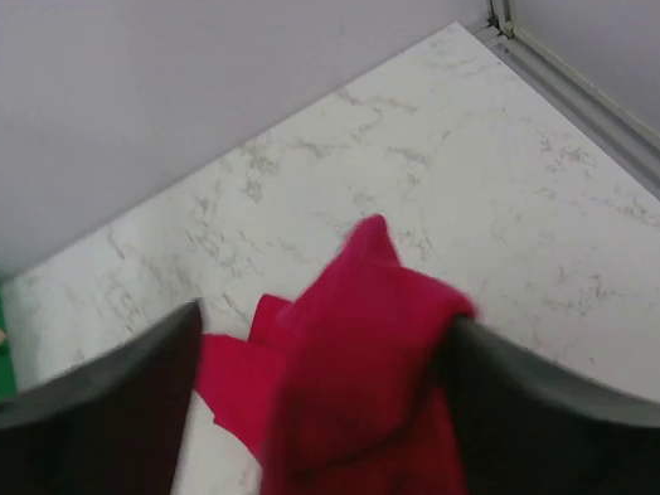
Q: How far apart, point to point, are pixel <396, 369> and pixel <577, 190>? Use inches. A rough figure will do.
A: About 17 in.
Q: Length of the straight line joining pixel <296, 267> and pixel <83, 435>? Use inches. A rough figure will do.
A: About 20 in.
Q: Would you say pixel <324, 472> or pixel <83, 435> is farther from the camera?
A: Pixel <324, 472>.
